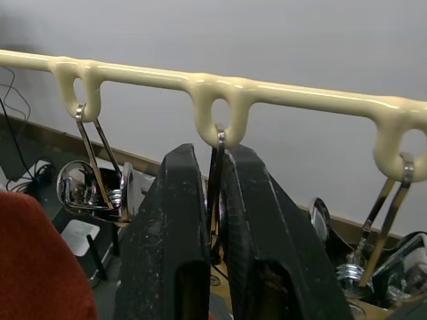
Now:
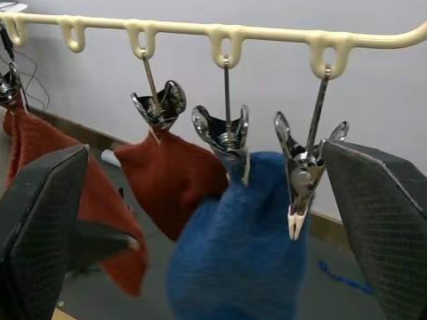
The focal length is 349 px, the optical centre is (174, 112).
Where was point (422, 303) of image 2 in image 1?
on the gripper
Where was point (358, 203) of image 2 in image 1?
on the gripper
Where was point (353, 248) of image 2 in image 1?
on the gripper
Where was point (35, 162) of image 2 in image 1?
on the gripper
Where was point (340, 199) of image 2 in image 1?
on the gripper
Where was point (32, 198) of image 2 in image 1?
on the gripper
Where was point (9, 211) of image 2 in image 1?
on the gripper
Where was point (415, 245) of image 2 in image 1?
on the gripper
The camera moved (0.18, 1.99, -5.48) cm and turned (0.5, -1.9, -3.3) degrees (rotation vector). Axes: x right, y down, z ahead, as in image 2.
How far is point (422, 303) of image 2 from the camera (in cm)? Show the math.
Same point in image 1: it moves with the camera, so can't triangulate
Depth: about 6.4 cm
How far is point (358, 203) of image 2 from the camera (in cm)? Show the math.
Same point in image 1: it moves with the camera, so can't triangulate
Depth: about 8.5 cm
